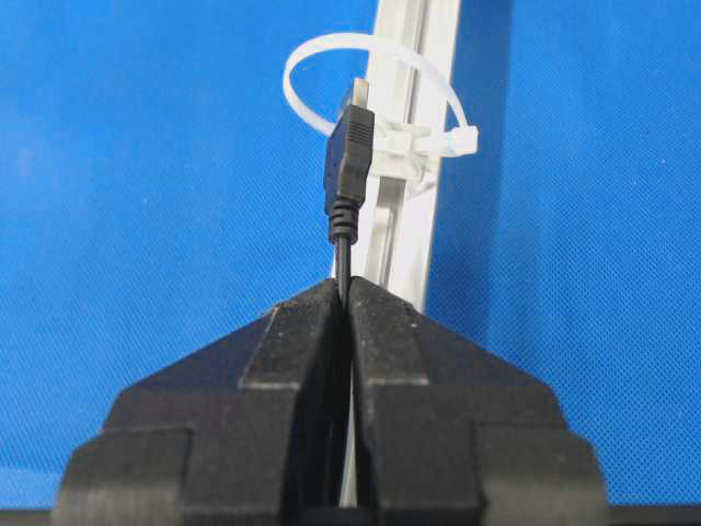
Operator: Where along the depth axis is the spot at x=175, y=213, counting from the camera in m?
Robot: 0.254 meters
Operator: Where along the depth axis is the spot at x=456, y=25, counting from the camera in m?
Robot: 0.249 meters
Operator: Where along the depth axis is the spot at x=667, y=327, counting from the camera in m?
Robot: 0.233 meters
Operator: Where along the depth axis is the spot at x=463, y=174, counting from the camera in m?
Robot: 0.257 meters
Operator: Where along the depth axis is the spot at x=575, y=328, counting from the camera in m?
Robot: 0.233 meters
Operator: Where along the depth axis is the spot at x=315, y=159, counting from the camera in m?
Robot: 0.262 meters
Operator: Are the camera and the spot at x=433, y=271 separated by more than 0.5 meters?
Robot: No
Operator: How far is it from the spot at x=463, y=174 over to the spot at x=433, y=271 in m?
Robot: 0.040 meters
